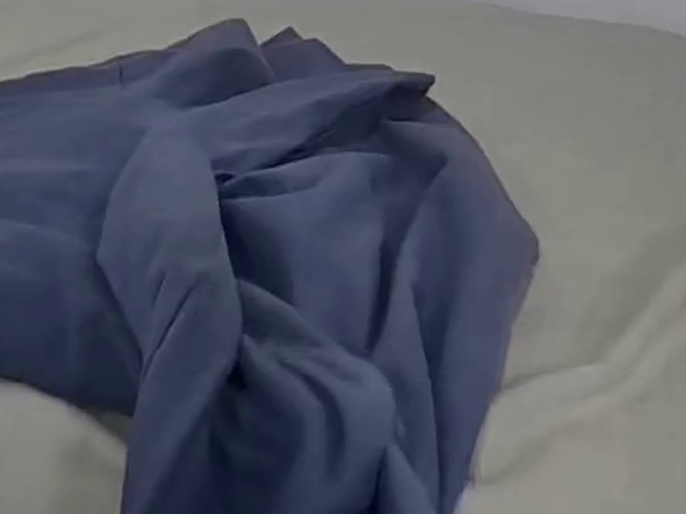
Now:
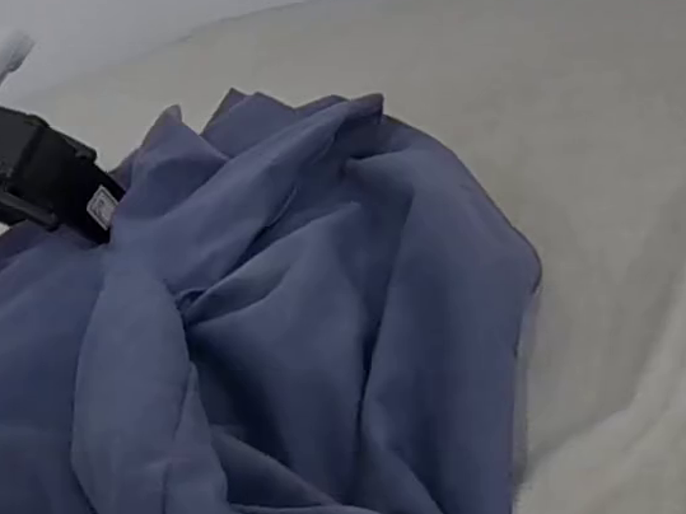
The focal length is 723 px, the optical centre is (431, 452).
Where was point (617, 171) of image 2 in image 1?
[614, 203]
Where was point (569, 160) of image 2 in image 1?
[575, 183]
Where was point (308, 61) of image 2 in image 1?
[347, 36]
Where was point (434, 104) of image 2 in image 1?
[462, 106]
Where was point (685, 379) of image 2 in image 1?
[643, 361]
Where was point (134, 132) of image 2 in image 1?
[167, 41]
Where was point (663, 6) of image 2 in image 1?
[678, 97]
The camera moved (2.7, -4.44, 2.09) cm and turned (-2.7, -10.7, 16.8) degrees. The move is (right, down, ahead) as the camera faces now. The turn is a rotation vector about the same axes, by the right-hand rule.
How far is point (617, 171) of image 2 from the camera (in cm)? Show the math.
Match in image 1: (614, 203)
Lens distortion: too large to triangulate
Estimated depth ≈ 27.1 cm
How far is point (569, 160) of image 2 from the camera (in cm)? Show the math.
Match in image 1: (575, 183)
Lens distortion: too large to triangulate
Estimated depth ≈ 28.5 cm
